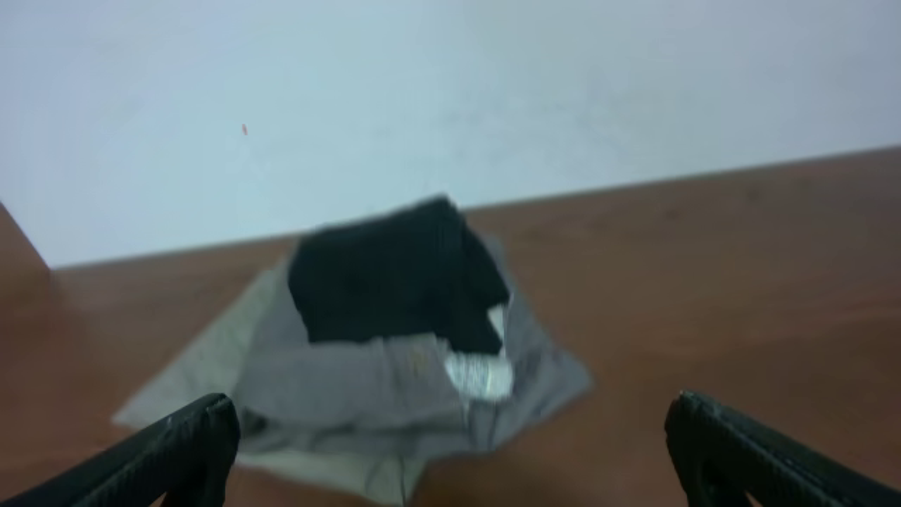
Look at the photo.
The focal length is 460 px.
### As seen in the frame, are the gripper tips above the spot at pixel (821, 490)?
Yes.

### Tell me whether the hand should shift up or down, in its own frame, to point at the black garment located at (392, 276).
Down.

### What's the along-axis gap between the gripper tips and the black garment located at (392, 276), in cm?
27.8 centimetres.

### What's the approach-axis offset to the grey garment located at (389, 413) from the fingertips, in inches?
6.2 inches.

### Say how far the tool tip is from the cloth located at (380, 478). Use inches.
10.8 inches.

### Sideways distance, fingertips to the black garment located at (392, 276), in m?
0.054 metres left.

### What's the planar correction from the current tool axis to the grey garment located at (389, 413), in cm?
4.3 centimetres left; 15.9 centimetres down.

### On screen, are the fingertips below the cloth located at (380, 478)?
No.

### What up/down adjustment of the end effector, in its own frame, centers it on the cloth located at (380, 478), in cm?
22.0 centimetres down.

